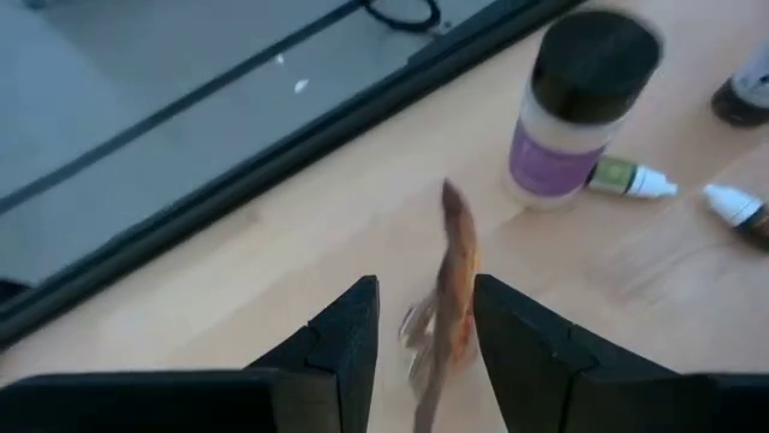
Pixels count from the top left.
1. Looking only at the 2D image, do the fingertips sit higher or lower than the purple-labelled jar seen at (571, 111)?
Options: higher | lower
lower
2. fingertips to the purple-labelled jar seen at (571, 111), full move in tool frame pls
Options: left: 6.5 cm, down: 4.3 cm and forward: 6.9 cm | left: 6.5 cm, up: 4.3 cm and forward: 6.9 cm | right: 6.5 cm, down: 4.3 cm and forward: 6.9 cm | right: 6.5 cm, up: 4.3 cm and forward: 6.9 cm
right: 6.5 cm, up: 4.3 cm and forward: 6.9 cm
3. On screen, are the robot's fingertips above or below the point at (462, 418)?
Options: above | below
above
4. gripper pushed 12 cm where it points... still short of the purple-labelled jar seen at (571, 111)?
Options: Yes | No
No
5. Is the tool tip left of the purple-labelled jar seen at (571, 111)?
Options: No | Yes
Yes
